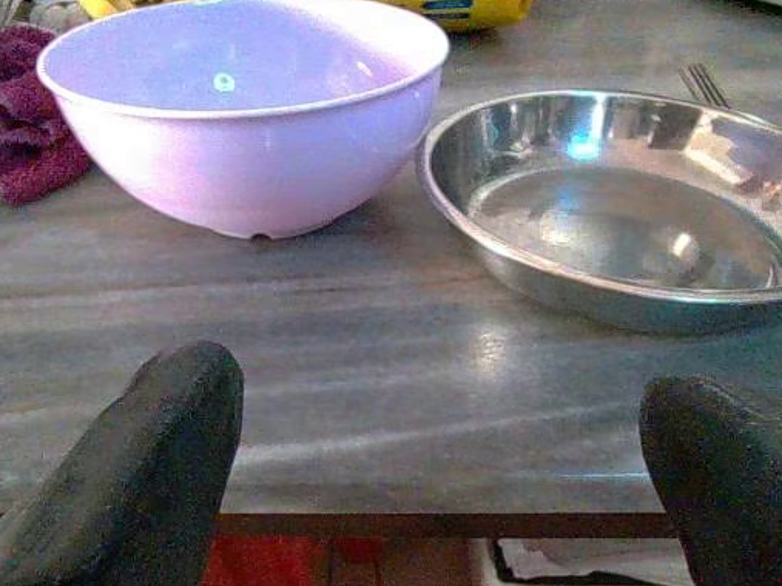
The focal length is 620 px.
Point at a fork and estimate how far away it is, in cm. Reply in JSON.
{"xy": [697, 77], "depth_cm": 39.4}
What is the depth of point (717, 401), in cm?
8.4
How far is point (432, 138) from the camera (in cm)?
24.5
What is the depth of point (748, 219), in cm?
24.6
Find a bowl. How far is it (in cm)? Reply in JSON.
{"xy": [252, 114], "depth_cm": 17.3}
